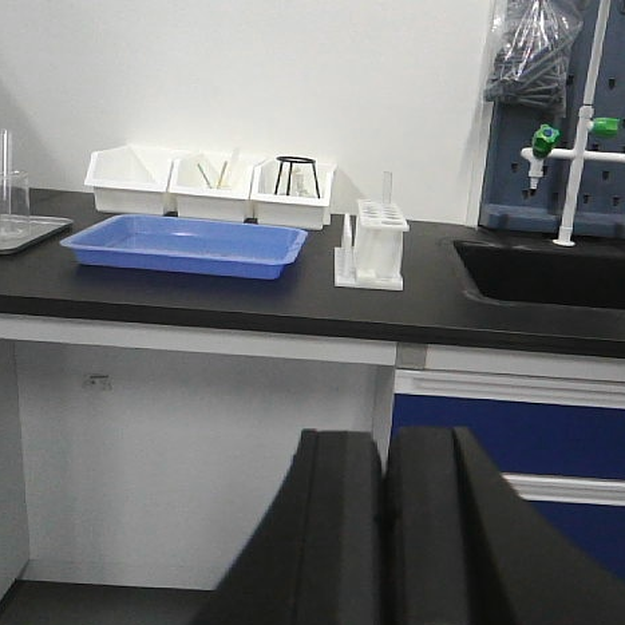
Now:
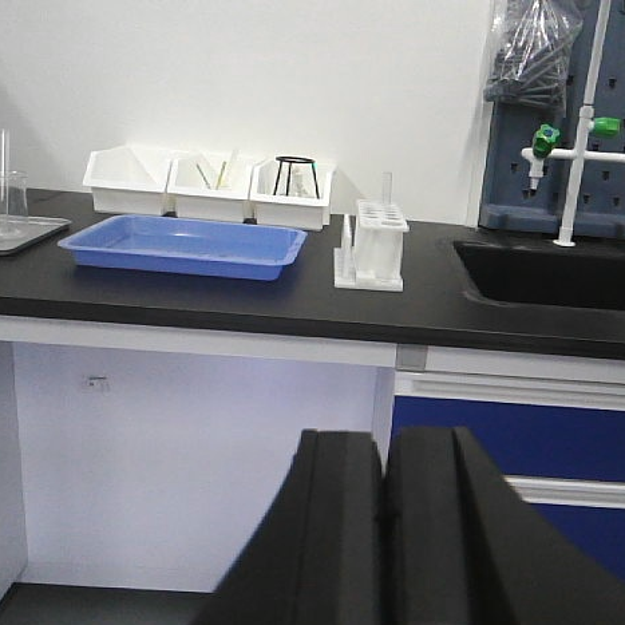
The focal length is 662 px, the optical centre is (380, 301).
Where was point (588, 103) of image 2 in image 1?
[587, 103]
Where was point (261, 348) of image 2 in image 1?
[262, 346]
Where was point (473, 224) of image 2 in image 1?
[473, 223]
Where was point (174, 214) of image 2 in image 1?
[175, 214]
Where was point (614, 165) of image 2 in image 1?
[614, 165]
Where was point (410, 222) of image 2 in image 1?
[410, 222]
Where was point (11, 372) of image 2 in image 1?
[13, 371]
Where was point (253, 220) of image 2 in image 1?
[254, 219]
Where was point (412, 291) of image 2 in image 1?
[413, 289]
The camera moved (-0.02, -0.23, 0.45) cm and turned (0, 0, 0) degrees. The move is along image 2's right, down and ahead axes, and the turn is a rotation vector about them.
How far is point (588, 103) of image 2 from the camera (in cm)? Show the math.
Same point in image 1: (587, 103)
Lens distortion: small
With the camera's turn undone = (587, 103) rotated by (0, 0, 0) degrees = (587, 103)
Parallax in x = 587 - 588 = -1 px, too small to triangulate
Depth by eye ≈ 131.0 cm
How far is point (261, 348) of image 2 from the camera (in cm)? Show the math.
Same point in image 1: (262, 346)
Lens distortion: small
With the camera's turn undone = (262, 346) rotated by (0, 0, 0) degrees = (262, 346)
Parallax in y = 346 - 348 = -2 px, too small to triangulate
Depth by eye ≈ 83.3 cm
